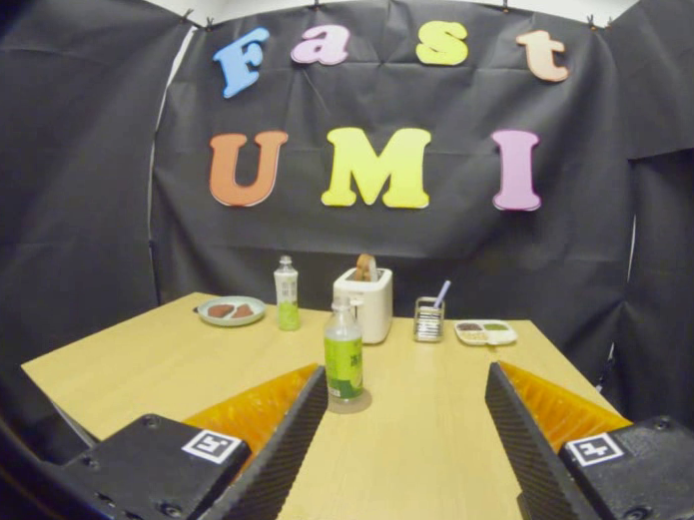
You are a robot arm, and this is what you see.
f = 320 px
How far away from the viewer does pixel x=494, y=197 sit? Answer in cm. 91.7 cm, roughly.
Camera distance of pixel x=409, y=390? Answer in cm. Roughly 53.8 cm.
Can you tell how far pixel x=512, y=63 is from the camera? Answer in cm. Roughly 83.9 cm from the viewpoint.
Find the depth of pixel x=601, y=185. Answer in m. Roughly 0.802 m.
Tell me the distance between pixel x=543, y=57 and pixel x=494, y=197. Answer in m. Just about 0.691 m.
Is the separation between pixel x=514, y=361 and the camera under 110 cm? Yes.
